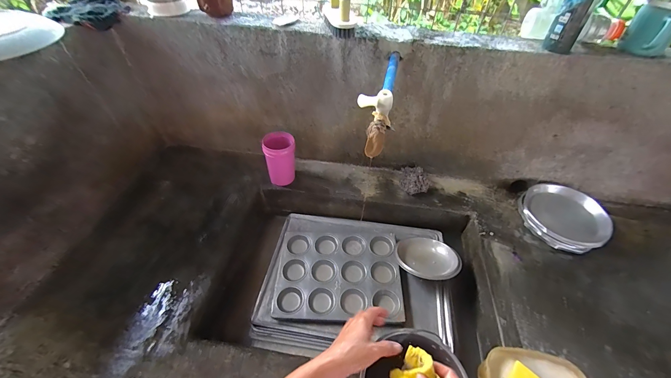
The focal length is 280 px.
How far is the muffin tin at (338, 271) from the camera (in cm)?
74.8
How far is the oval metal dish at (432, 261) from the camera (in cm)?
74.5
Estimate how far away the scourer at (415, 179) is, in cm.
85.8
